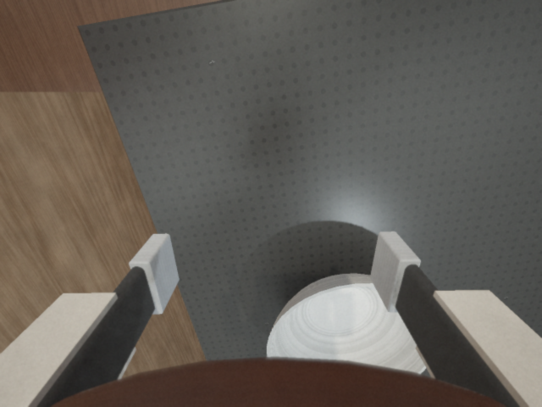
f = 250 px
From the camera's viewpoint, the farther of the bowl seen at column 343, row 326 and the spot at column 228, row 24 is the bowl seen at column 343, row 326.
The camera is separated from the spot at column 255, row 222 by 22.2 cm.
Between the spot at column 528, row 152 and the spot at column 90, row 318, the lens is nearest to the spot at column 90, row 318.
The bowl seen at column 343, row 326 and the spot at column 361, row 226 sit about 12.3 cm from each other.
